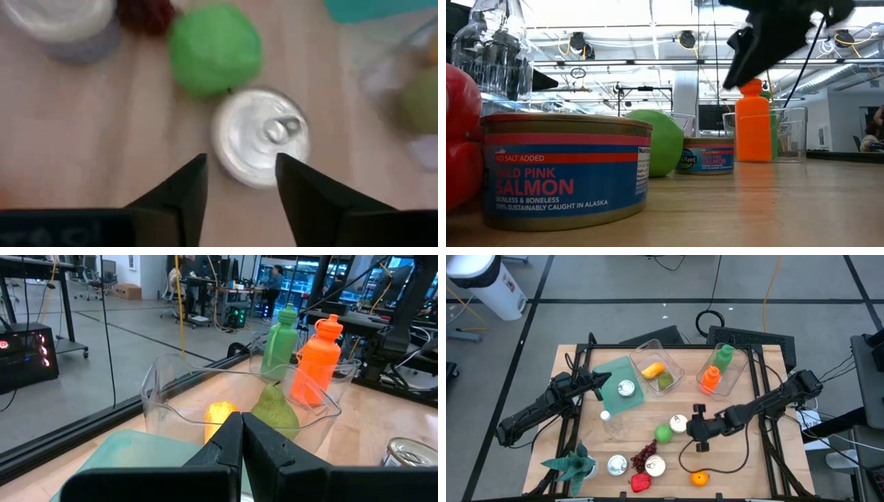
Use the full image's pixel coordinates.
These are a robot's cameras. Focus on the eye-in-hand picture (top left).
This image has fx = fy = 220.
aligned with the can at 260,145 within 2 centimeters? No.
Teleop check — nudging the hand 3.6 centimeters forward, would it still be short of the green ball at 214,47? Yes.
Give the two-axis move, ignoring depth, that centers the gripper on the green ball at 214,47. (in cm) Round it. It needs 1 centimeter to the left and 5 centimeters up.
What's the distance to the can at 260,145 from the camera position? (in cm) Round it. Roughly 19 centimeters from the viewpoint.
